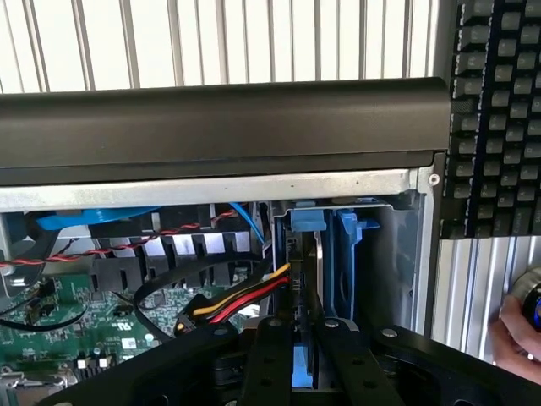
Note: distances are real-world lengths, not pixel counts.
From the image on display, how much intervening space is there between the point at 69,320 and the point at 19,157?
0.782ft

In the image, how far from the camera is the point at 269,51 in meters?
0.295

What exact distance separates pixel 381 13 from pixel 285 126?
0.227m

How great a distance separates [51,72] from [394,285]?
0.328 m

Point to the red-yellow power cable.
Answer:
(246,298)

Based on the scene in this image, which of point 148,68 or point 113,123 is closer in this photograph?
point 113,123

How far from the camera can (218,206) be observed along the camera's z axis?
0.211 m

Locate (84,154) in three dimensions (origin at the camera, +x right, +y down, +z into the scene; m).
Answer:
(-0.076, -0.021, 0.135)

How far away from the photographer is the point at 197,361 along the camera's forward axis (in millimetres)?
89

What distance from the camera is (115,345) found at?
330 mm

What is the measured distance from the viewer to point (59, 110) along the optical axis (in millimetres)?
134

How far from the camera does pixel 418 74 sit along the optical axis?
11.74 inches

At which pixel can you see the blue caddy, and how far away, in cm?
[348, 255], 19.6 cm

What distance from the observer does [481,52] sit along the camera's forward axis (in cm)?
26.4

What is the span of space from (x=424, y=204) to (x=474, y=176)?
0.180 metres

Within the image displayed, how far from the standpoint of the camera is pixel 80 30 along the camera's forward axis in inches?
11.23

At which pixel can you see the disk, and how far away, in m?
(310, 255), 0.171 m

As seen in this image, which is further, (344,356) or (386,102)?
(386,102)

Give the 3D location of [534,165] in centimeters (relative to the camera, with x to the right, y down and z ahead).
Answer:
(23.1, -3.6, 28.7)

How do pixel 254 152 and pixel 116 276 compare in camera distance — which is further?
pixel 116 276
